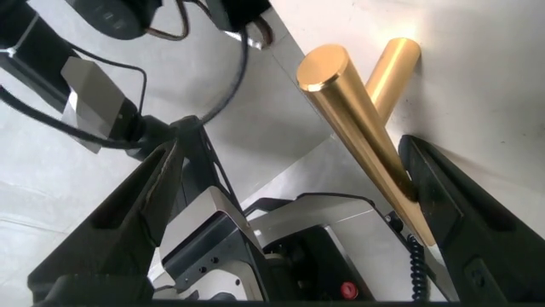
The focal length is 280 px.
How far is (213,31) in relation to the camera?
58.1 cm

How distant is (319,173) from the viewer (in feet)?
2.968

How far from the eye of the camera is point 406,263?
1.864 feet

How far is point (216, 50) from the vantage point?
0.612 m

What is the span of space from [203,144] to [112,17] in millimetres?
357

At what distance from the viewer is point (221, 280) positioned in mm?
436

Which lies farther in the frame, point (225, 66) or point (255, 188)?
point (255, 188)

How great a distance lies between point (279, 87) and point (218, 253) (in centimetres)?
44.2

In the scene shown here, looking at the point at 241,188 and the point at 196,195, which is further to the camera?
the point at 241,188

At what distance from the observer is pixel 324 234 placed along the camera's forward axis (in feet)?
2.131

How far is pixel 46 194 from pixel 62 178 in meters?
0.077

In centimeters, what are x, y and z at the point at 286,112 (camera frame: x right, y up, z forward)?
(4.6, 11.5, 80.0)

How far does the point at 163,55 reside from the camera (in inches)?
23.83

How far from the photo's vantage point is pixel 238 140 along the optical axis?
32.73 inches

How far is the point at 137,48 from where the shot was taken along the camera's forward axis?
1.933ft

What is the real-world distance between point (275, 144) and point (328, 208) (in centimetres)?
29.8

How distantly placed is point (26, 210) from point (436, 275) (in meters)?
1.046

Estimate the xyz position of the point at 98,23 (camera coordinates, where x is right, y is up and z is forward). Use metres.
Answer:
(-0.159, 0.119, 0.257)

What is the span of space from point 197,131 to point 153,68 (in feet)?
0.587

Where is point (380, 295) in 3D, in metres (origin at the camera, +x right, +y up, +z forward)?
(0.224, -0.292, 0.564)

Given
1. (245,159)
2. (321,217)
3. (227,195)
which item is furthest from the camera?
(245,159)

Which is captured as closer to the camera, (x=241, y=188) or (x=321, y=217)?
(x=321, y=217)

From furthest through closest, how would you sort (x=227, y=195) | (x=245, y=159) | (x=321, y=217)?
1. (x=245, y=159)
2. (x=321, y=217)
3. (x=227, y=195)
